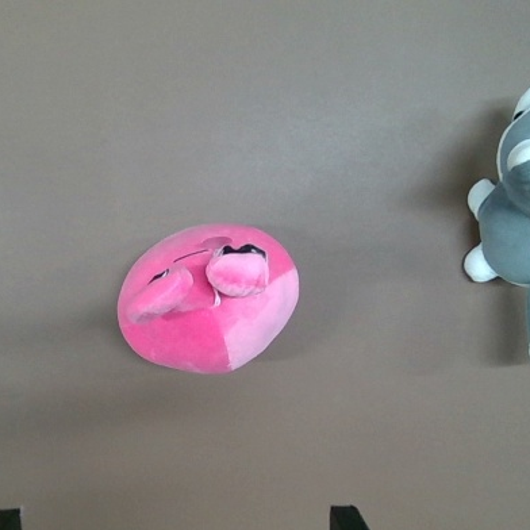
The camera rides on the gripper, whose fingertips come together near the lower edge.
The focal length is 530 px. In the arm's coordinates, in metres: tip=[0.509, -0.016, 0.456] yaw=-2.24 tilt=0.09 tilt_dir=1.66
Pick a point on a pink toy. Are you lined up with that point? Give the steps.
Pink toy: pixel (208, 299)
Going straight down, the gripper lands at: (219, 330)
Error right in the picture: about -0.009 m
Error up in the picture: about 0.029 m
Picture right, in the arm's axes = (cos(yaw), sin(yaw)) = (cos(-2.24), sin(-2.24)) = (-0.620, -0.784)
Picture up, in the arm's axes = (-sin(yaw), cos(yaw)) = (0.784, -0.620)
Move = error right * picture right + error up * picture up = -0.009 * (-0.620, -0.784) + 0.029 * (0.784, -0.620) = (0.028, -0.011) m
New position = tip + move = (0.509, -0.016) + (0.028, -0.011) = (0.537, -0.027) m
Distance to move = sqrt(0.028^2 + (-0.011)^2) = 0.030 m
Lined up (within 0.02 m)? 0.030 >= 0.02, so no
